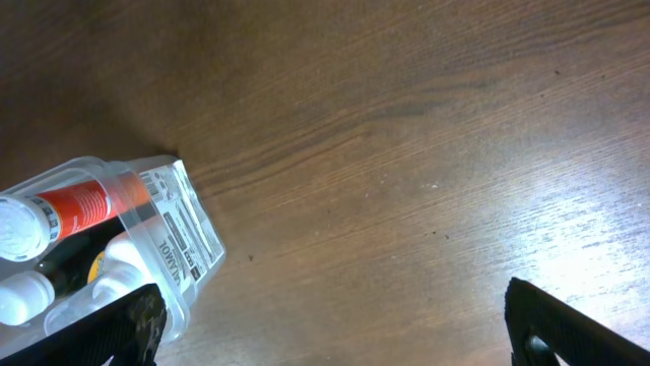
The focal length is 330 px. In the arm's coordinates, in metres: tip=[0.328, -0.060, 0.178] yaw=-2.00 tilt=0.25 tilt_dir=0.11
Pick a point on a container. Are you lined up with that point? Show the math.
Container: at (179, 247)
Spot straight below the gripper: (352, 175)
Gap right in the picture ≈ -0.122 m
Gap up in the picture ≈ -0.045 m
Picture right, in the arm's axes = (cos(yaw), sin(yaw)) = (cos(-2.00), sin(-2.00)) = (-0.416, -0.909)
Picture up, in the arm's axes = (-sin(yaw), cos(yaw)) = (0.909, -0.416)
Move = gap right × picture right + gap up × picture up = -0.122 × (-0.416, -0.909) + (-0.045) × (0.909, -0.416) = (0.010, 0.130) m
New position = tip + move = (0.328, -0.060) + (0.010, 0.130) = (0.338, 0.070) m
Length of the move = √(0.010² + 0.130²) = 0.130 m
Lined up (within 0.02 m)? 0.130 ≥ 0.02, so no
